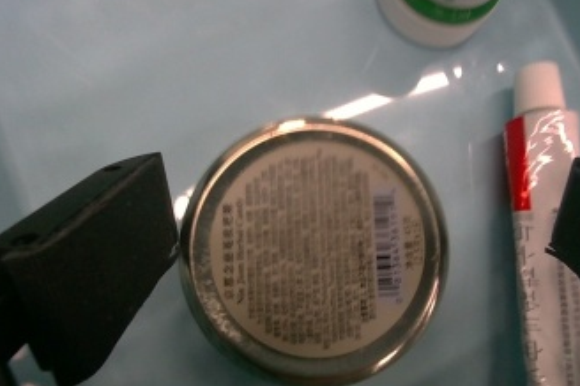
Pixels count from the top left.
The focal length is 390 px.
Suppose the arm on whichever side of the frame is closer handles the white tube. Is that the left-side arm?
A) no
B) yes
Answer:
A
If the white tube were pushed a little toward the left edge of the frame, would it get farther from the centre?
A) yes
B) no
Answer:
B
